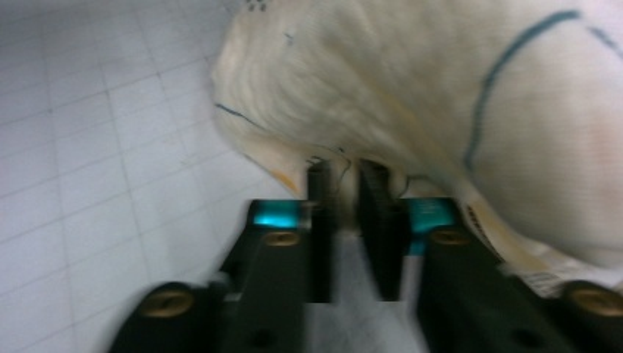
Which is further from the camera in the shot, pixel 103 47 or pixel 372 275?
pixel 103 47

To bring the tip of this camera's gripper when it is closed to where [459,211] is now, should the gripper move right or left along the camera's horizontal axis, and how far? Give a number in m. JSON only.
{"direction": "right", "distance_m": 0.027}

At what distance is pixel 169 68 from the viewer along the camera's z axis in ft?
0.51

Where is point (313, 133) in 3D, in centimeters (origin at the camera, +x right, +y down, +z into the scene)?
(0.1, -1.4, 10.1)

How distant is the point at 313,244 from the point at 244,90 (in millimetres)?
68

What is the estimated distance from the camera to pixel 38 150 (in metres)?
0.13

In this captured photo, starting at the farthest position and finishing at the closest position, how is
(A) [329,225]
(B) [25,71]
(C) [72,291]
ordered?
(B) [25,71] → (C) [72,291] → (A) [329,225]

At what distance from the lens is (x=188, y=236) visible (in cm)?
11.1

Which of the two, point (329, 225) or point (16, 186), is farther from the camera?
point (16, 186)

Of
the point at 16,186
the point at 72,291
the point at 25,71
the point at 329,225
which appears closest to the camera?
the point at 329,225

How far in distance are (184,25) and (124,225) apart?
0.12 metres

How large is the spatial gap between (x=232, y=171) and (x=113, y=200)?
0.04 metres

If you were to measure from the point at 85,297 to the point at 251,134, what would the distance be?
75 millimetres

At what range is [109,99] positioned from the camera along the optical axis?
146 mm

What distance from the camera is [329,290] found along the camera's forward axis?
0.284 feet

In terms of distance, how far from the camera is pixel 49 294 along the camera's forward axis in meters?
0.10

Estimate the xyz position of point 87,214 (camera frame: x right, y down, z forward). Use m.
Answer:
(-0.082, 0.014, 0.116)

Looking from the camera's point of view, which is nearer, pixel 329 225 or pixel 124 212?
pixel 329 225

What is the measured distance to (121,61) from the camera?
15.9 cm

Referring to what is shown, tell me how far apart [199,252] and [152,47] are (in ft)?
0.38

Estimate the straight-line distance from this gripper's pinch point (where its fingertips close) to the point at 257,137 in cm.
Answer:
3.5

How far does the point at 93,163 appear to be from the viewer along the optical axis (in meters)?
0.13

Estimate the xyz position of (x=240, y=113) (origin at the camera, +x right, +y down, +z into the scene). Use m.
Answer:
(-0.026, -0.023, 0.119)

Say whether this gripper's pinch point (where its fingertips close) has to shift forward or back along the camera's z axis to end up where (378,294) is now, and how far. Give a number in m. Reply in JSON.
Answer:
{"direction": "back", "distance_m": 0.017}

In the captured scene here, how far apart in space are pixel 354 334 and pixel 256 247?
1.91 inches

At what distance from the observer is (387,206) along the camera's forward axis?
78mm

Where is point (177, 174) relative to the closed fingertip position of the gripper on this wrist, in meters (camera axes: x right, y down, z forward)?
(-0.061, -0.007, 0.012)
